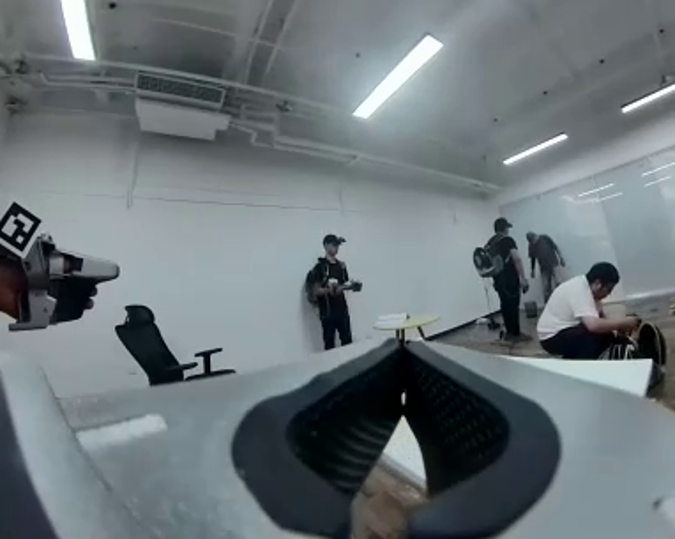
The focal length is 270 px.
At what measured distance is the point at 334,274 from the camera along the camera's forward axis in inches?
119.72

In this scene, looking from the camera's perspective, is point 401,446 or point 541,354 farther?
point 541,354

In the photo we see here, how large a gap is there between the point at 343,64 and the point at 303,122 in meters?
0.95

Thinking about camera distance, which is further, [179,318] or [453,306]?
[453,306]

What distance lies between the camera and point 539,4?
1369mm

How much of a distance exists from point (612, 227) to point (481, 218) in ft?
8.31

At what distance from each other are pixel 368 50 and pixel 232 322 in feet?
10.79

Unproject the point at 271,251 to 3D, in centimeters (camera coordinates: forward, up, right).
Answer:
(314.6, 19.3, -77.0)

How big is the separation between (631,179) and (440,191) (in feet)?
11.12

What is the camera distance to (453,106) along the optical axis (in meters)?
3.32

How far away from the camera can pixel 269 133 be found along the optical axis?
107.52 inches

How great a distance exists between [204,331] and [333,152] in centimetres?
244.8

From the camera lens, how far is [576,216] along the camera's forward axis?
3461 mm

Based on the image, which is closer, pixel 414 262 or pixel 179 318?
pixel 179 318

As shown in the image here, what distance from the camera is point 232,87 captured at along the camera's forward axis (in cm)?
235.1

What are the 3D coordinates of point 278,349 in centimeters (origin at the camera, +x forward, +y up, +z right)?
(309.2, -90.0, -67.8)

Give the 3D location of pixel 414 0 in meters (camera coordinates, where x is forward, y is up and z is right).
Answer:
(1.634, 2.454, 0.577)

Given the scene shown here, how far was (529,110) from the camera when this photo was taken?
10.188 ft

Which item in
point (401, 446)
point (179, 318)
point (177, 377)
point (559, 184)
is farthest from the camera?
point (559, 184)

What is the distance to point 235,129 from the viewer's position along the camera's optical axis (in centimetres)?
302.0

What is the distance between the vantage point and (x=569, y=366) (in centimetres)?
54.9

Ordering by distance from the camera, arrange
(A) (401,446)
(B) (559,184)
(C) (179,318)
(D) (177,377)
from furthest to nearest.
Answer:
(B) (559,184) → (C) (179,318) → (D) (177,377) → (A) (401,446)

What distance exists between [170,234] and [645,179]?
654.8 cm
